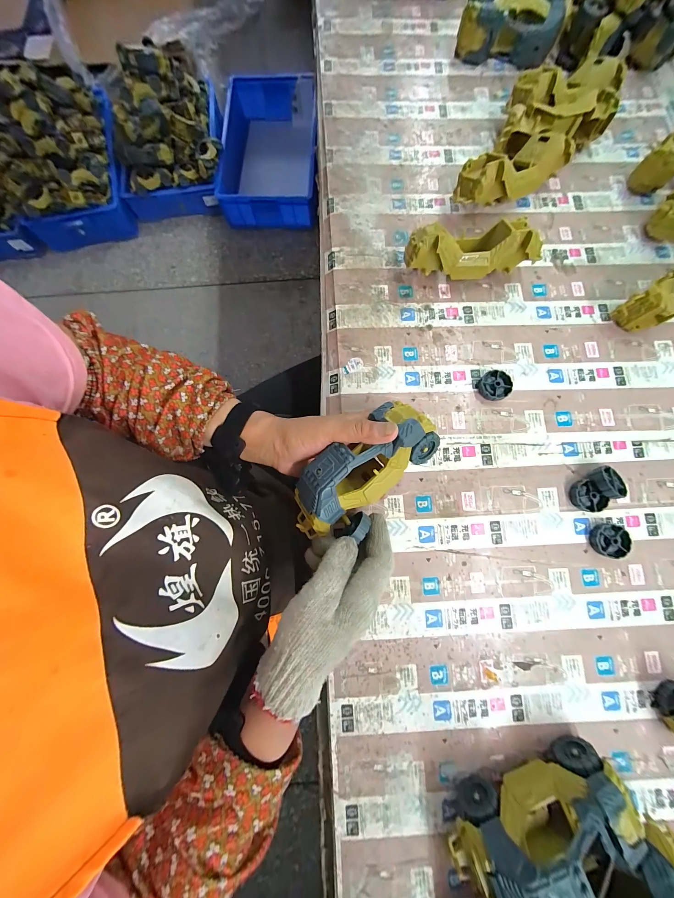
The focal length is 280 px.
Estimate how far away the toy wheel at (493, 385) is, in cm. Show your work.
Endpoints: (474, 386), (513, 386)
Actual size ~ 5.0 cm
Size in the image = 513 - 474 = 39 px
Distance from the camera = focal length * actual size / size in the image = 280 * 5.0 / 39 = 35.9 cm
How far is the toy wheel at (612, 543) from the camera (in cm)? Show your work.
Endpoints: (587, 541), (632, 541)
Actual size ~ 5.3 cm
Size in the image = 632 - 587 = 45 px
Distance from the camera = focal length * actual size / size in the image = 280 * 5.3 / 45 = 33.0 cm
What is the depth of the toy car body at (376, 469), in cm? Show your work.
Endpoints: (298, 524), (429, 420)
Actual size ~ 17.3 cm
Size in the image = sqrt((429 - 298)**2 + (524 - 420)**2) = 167 px
Distance from the camera = focal length * actual size / size in the image = 280 * 17.3 / 167 = 29.0 cm
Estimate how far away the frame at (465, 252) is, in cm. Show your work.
Endpoints: (404, 253), (542, 248)
Actual size ~ 18.3 cm
Size in the image = sqrt((542 - 404)**2 + (253 - 248)**2) = 138 px
Distance from the camera = focal length * actual size / size in the image = 280 * 18.3 / 138 = 37.1 cm
